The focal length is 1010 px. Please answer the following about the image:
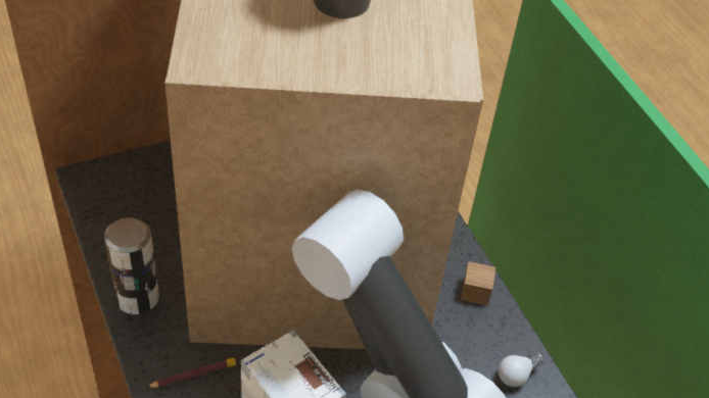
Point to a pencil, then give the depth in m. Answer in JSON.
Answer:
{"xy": [194, 372], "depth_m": 1.216}

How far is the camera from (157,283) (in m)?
1.309

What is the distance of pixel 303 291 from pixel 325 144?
0.246m

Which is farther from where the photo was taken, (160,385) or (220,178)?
(160,385)

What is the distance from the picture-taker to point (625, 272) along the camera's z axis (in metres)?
1.510

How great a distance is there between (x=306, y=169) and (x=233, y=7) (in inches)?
6.93

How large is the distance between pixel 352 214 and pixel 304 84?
137mm

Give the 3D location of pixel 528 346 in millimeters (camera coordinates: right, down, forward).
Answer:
(223, 189, 1283)

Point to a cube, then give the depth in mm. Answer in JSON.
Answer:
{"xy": [478, 283], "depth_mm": 1298}

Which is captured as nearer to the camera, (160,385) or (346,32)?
(346,32)

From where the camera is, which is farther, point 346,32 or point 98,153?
point 98,153

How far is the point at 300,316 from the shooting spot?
1.211 metres

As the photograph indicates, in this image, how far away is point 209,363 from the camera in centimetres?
123.6

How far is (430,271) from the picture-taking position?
3.748 feet

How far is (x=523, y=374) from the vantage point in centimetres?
121.9

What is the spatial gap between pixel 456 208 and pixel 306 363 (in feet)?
0.741

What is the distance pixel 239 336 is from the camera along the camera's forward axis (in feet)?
4.079

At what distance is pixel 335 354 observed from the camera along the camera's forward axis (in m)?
1.256

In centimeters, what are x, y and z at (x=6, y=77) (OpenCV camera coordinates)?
(-90.9, -31.9, 268.4)

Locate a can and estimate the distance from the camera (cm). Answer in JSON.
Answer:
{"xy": [132, 265], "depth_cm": 119.6}
